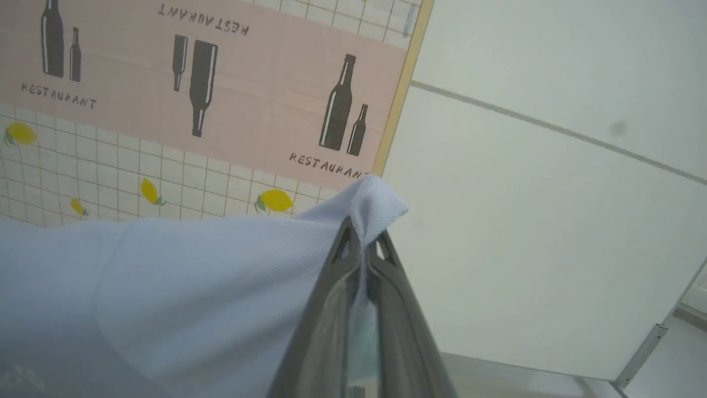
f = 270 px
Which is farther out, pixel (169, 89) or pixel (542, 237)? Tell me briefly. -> Pixel (542, 237), I'd say.
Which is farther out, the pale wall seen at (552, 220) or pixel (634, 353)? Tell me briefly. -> Pixel (634, 353), I'd say.
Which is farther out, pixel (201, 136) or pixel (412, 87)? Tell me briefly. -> Pixel (412, 87), I'd say.
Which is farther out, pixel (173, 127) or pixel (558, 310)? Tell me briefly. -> Pixel (558, 310), I'd say.
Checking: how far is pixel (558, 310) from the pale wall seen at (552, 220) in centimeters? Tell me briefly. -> Best guess: 34.5 cm.
